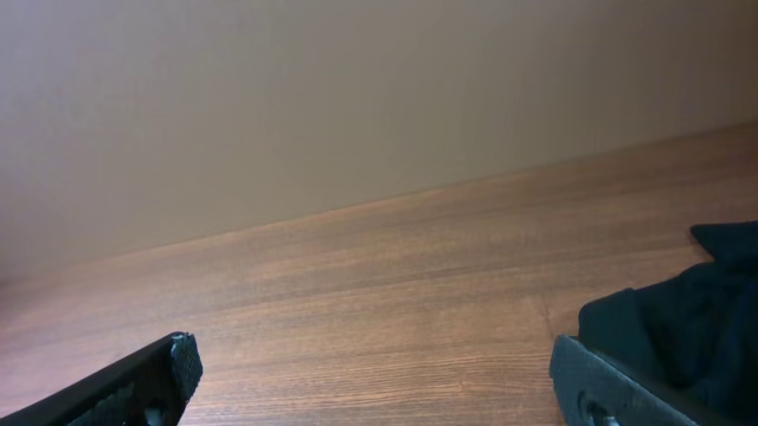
[request] Is the dark cloth at (675,327) at a distance of less than 70 cm from the tips of the gripper fingers? Return a boolean.
[reply] true
